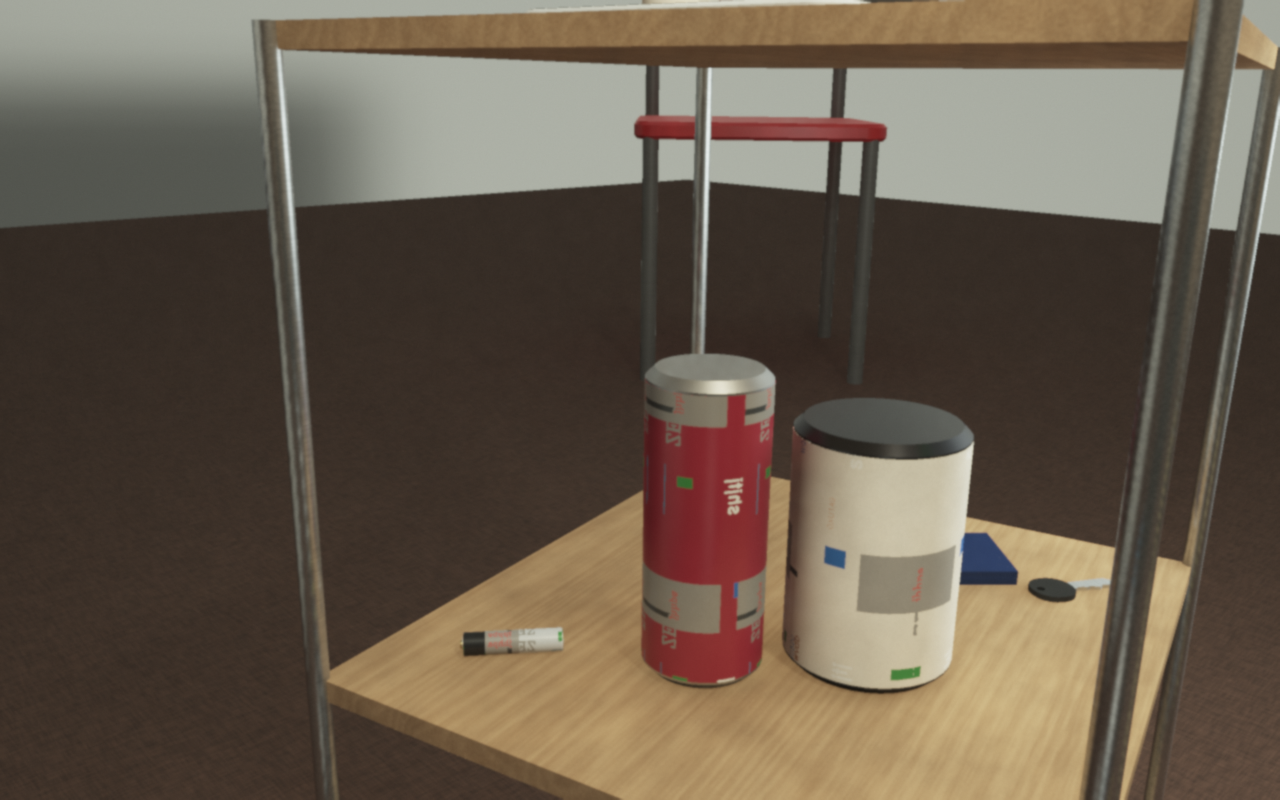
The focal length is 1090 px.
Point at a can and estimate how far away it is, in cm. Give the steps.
Position in the image: (875, 542)
Endpoints: (862, 691), (886, 399)
Size in pixels = sqrt((886 - 862)^2 + (691 - 399)^2) = 293 px
True size: about 12.4 cm
Distance from the camera = focal length * true size / size in pixels = 1090 * 12.4 / 293 = 46.1 cm
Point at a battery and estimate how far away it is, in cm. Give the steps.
Position in the image: (512, 641)
Endpoints: (460, 644), (562, 639)
Size in pixels = sqrt((562 - 460)^2 + (644 - 639)^2) = 102 px
True size: about 4.5 cm
Distance from the camera = focal length * true size / size in pixels = 1090 * 4.5 / 102 = 48.1 cm
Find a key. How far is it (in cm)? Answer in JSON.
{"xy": [1063, 588], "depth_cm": 54.7}
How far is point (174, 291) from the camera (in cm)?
277.4
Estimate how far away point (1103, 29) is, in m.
0.250
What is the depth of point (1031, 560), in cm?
58.6
